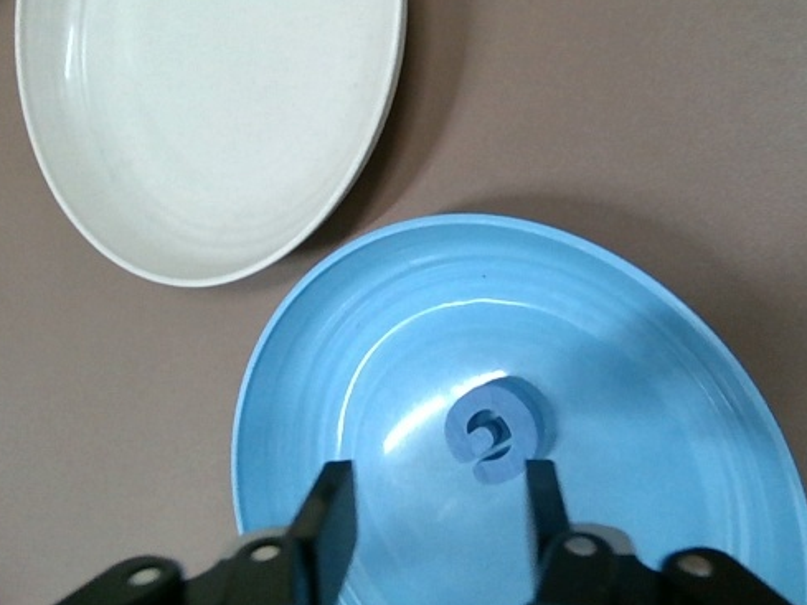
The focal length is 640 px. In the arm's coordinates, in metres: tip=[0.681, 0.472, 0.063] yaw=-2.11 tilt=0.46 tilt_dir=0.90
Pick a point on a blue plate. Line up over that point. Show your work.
Blue plate: pixel (434, 309)
Going straight down, the gripper lands at: (513, 432)
Gap right in the image ≈ -0.031 m
Gap up in the image ≈ 0.038 m
Image right, in the arm's axes = (cos(yaw), sin(yaw)) = (cos(-2.11), sin(-2.11)) = (-0.513, -0.858)
Image up, in the arm's axes = (-sin(yaw), cos(yaw)) = (0.858, -0.513)
Move = gap right · image right + gap up · image up = -0.031 · (-0.513, -0.858) + 0.038 · (0.858, -0.513) = (0.049, 0.007) m
Goal = tip + move = (0.681, 0.472) + (0.049, 0.007) = (0.730, 0.479) m
Length of the move = √(0.049² + 0.007²) = 0.049 m
Lined up already (within 0.02 m)? 0.049 ≥ 0.02, so no
